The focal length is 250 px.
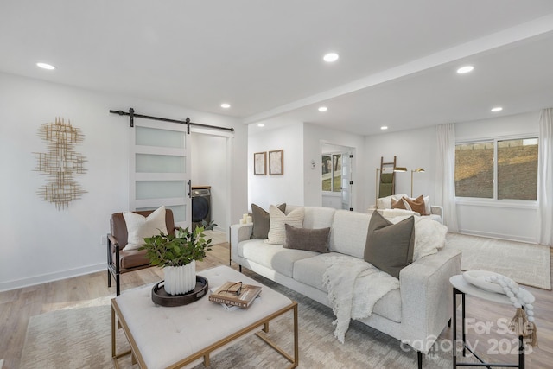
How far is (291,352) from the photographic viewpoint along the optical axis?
1755 millimetres

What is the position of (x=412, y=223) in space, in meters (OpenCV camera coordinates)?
(1.03, 0.29, 1.86)

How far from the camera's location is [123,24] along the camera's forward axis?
6.42ft

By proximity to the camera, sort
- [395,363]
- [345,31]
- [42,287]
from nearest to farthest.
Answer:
1. [395,363]
2. [345,31]
3. [42,287]

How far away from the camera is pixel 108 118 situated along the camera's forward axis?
343cm

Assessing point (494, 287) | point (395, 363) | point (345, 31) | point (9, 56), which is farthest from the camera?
point (9, 56)

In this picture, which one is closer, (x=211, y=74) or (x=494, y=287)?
(x=494, y=287)

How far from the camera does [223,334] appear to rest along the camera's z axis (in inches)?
50.6

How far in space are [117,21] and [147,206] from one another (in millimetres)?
2531

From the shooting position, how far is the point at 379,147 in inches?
271

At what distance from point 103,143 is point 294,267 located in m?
3.07

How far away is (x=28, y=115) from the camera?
291 centimetres

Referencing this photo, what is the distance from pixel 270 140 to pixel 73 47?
421 centimetres

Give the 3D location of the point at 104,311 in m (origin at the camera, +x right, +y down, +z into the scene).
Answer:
(-1.62, 1.20, 2.33)

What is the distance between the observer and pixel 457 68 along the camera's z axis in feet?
9.04

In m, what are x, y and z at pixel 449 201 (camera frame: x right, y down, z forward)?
(3.89, 0.39, 5.53)

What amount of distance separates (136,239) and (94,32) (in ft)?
6.59

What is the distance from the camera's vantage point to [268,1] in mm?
1719

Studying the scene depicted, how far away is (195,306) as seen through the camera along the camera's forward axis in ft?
5.03

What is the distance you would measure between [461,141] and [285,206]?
481 centimetres

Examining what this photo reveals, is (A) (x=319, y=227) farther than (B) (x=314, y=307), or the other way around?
(A) (x=319, y=227)

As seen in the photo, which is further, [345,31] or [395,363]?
[345,31]

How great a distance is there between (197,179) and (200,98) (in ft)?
10.2
